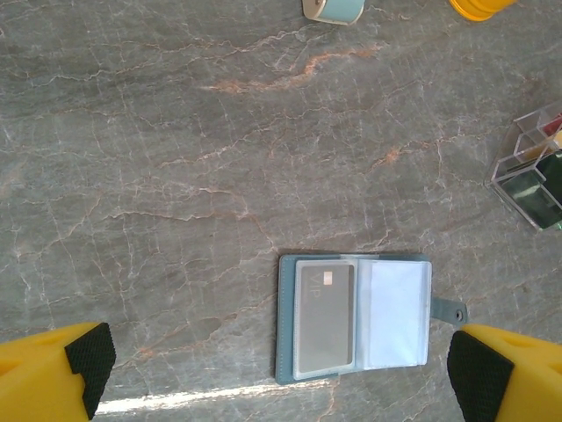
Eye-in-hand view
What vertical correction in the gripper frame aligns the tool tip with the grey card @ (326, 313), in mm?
down 130 mm
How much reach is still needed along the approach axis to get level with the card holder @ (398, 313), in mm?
175 mm
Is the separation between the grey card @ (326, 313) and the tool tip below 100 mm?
no
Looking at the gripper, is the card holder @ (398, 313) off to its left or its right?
right
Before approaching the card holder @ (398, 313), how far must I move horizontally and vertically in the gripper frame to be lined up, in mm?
right 107 mm, then down 148 mm
